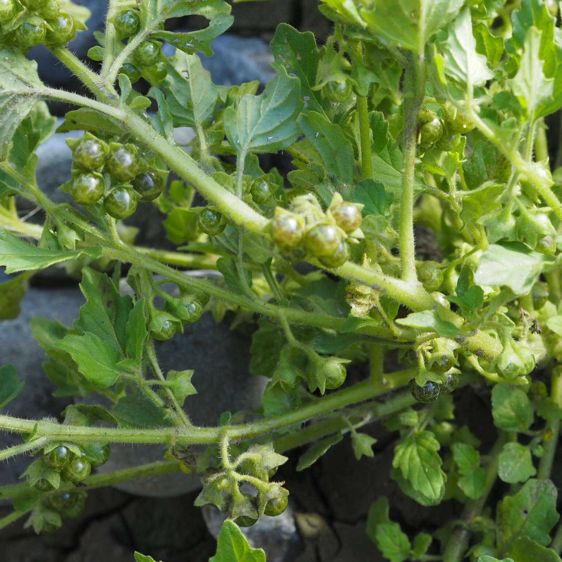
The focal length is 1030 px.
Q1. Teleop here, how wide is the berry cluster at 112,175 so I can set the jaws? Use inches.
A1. 0.8 inches or so.

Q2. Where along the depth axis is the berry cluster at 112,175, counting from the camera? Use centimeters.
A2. The camera is 23.1 centimeters from the berry cluster at 112,175.

